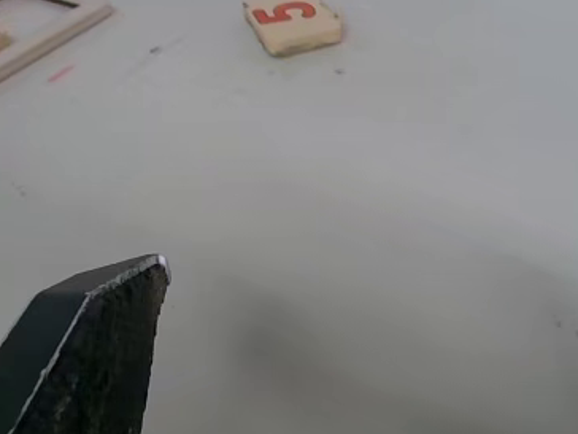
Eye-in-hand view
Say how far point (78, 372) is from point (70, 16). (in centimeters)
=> 19.4 centimeters
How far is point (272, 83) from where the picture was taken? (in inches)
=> 7.6 inches
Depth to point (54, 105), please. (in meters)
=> 0.195 meters
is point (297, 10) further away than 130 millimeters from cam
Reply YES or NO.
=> YES
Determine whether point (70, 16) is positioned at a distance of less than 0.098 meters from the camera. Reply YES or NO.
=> NO
